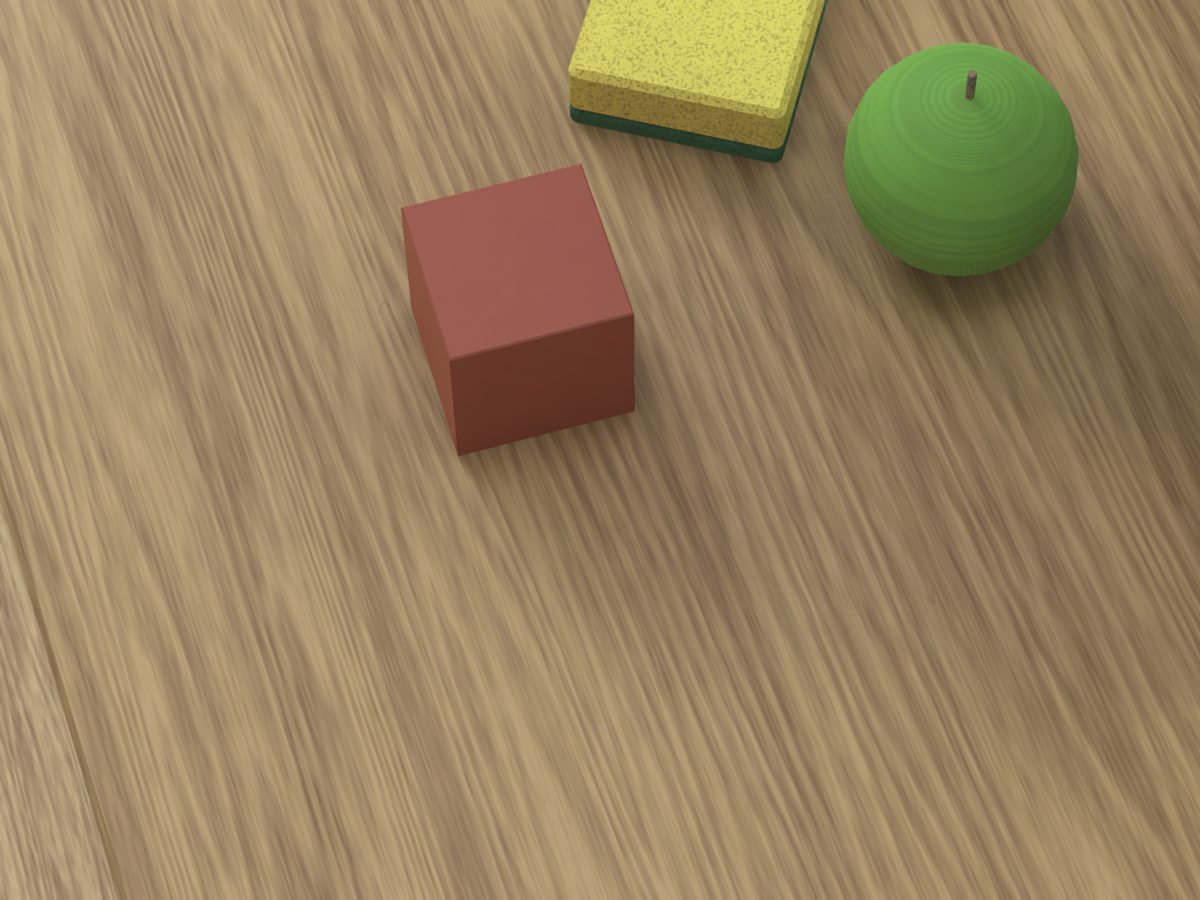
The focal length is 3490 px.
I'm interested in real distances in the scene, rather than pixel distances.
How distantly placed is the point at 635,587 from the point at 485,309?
0.084 meters

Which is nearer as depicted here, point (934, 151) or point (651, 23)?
point (934, 151)

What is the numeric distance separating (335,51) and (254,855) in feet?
0.833

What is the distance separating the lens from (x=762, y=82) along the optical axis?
0.978m

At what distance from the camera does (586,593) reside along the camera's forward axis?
0.925 m

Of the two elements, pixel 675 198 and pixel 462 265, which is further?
pixel 675 198

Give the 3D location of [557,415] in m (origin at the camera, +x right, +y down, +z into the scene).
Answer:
(-0.011, -0.009, 0.943)

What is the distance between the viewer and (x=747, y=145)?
3.248 feet

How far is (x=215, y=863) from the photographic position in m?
0.887

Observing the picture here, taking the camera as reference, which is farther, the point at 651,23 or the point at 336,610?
the point at 651,23

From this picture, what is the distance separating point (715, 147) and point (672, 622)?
151 mm

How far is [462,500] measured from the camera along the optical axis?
0.939 m

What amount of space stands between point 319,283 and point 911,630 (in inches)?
7.65

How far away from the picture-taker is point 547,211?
926 millimetres

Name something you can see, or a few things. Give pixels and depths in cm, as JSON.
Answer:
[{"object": "cube", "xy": [520, 309], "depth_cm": 91.1}]

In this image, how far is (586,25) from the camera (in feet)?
3.247

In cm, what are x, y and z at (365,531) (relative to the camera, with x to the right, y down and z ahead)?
(-6.3, 2.2, 93.5)

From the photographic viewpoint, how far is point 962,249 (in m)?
0.939
